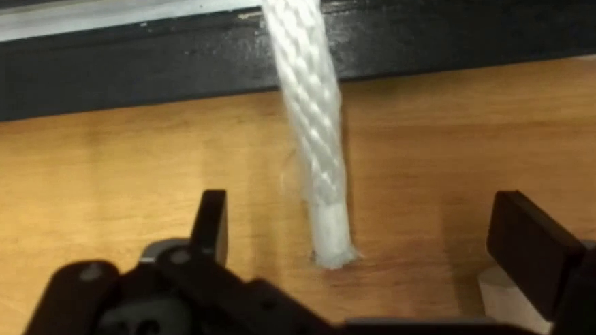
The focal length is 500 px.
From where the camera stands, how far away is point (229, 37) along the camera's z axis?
0.162 metres

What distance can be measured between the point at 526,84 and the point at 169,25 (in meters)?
0.143

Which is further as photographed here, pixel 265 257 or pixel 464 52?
pixel 265 257

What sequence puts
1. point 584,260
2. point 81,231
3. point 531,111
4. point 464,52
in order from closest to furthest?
point 584,260, point 464,52, point 531,111, point 81,231

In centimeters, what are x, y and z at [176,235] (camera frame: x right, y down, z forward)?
(-5.5, 3.1, 22.4)

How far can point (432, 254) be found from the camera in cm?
21.5

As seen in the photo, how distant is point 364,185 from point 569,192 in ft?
0.266

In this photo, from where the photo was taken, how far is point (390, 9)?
15.7 centimetres

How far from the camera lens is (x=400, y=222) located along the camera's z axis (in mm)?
216

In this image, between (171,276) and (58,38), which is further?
(58,38)

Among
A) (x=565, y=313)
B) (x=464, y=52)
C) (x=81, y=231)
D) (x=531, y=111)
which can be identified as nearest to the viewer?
(x=565, y=313)

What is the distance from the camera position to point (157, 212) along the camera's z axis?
22.5cm

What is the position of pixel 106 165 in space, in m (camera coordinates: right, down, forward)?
(-0.089, -0.001, 0.226)

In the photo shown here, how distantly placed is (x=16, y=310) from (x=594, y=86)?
0.273m

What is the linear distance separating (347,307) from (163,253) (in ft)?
0.407

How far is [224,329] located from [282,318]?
0.012m

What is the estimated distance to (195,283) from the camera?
4.12 inches

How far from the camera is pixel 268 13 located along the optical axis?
14.9cm

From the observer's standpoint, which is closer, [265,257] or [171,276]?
[171,276]

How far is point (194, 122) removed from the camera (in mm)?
222

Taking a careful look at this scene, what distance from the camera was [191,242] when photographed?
123 mm

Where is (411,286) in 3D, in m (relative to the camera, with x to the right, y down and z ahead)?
(0.048, 0.050, 0.217)

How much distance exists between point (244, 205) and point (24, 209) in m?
0.106
